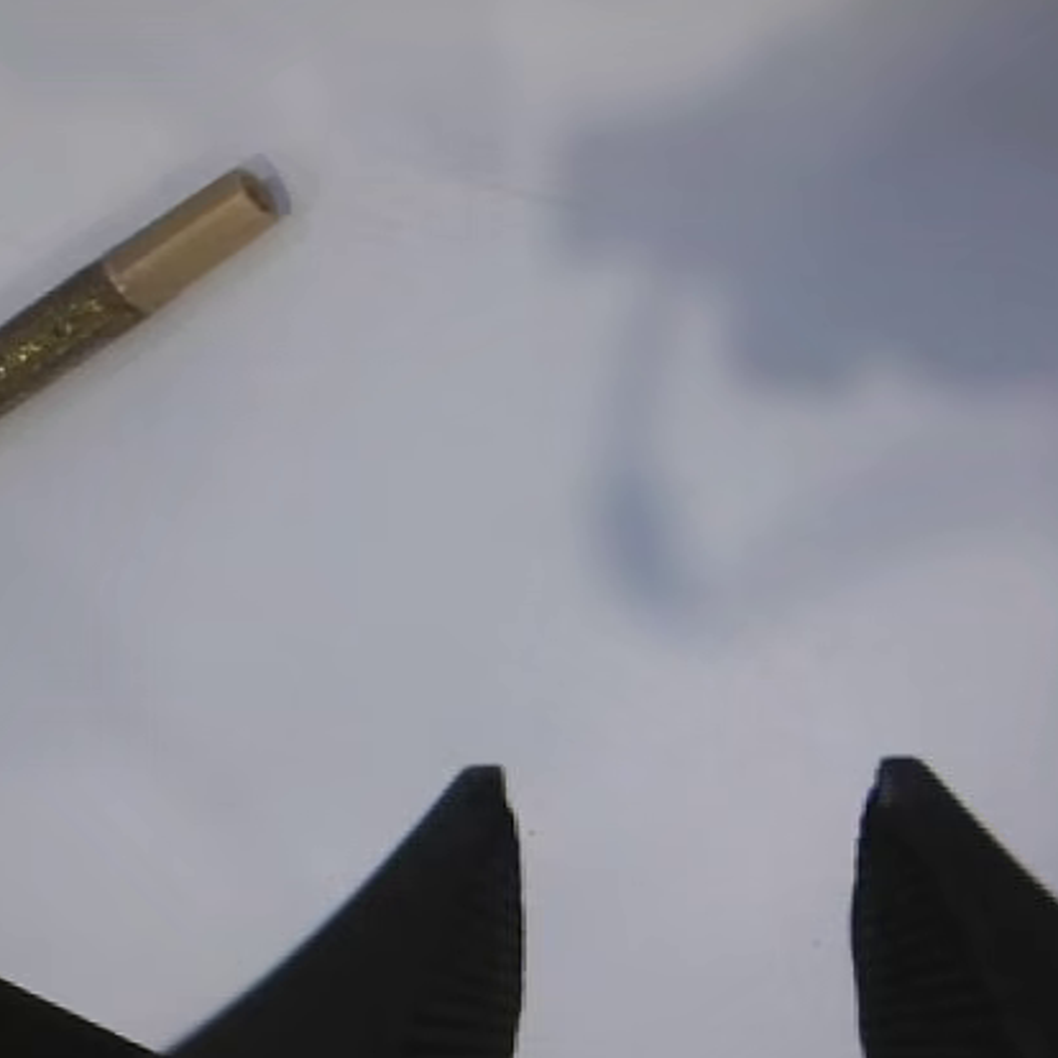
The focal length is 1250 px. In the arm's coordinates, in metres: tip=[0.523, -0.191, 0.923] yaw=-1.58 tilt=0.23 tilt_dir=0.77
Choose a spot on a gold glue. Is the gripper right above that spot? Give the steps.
Gold glue: pixel (60, 325)
Spot straight below the gripper: (773, 493)
Gap right in the image ≈ -0.139 m
Gap up in the image ≈ 0.031 m
Image right, in the arm's axes = (cos(yaw), sin(yaw)) = (cos(-1.58), sin(-1.58)) = (-0.009, -1.000)
Image up, in the arm's axes = (-sin(yaw), cos(yaw)) = (1.000, -0.009)
Move = gap right × image right + gap up × image up = -0.139 × (-0.009, -1.000) + 0.031 × (1.000, -0.009) = (0.032, 0.139) m
Target = tip + move = (0.523, -0.191) + (0.032, 0.139) = (0.555, -0.052) m
Length of the move = √(0.032² + 0.139²) = 0.143 m
Lined up (within 0.02 m)? 0.143 ≥ 0.02, so no
